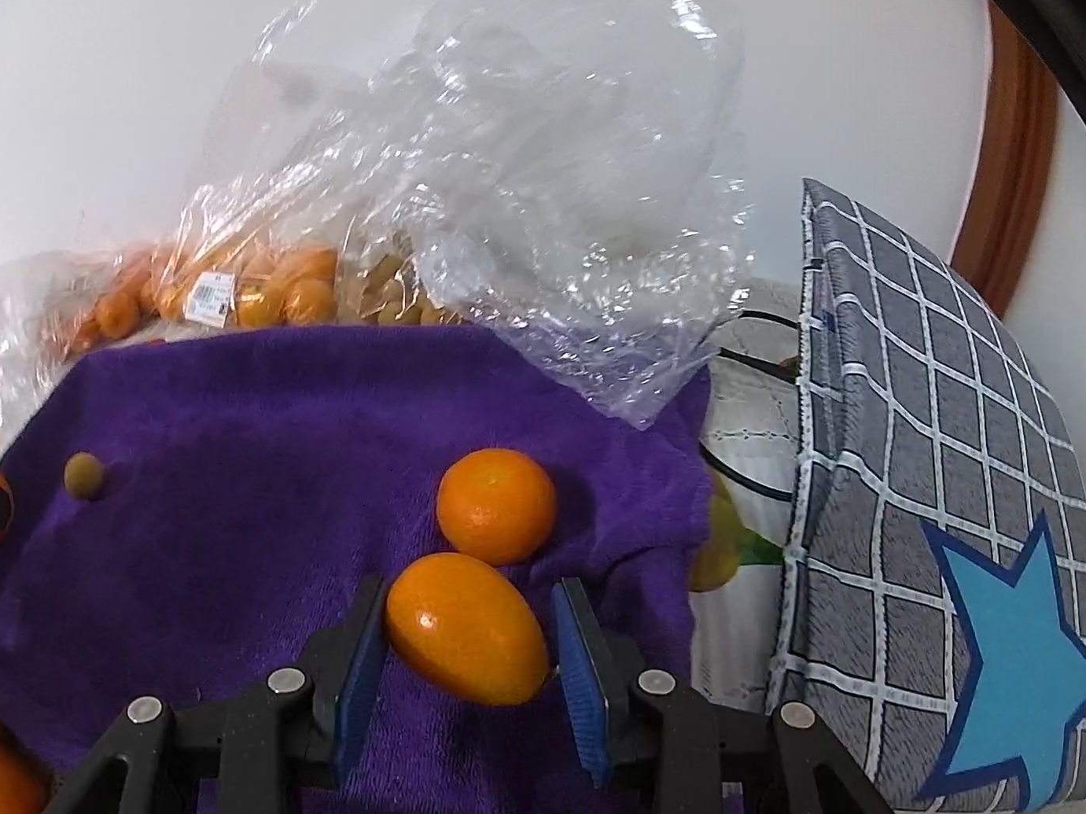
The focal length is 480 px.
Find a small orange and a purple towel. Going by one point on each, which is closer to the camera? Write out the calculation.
Small orange: pixel (494, 501), depth: about 15.0 cm
Purple towel: pixel (275, 465), depth: about 20.2 cm
Comparison: 15.0 < 20.2
Closer to the camera: small orange
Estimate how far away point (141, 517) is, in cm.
18.6
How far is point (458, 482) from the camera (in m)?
0.158
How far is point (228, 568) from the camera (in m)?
0.168
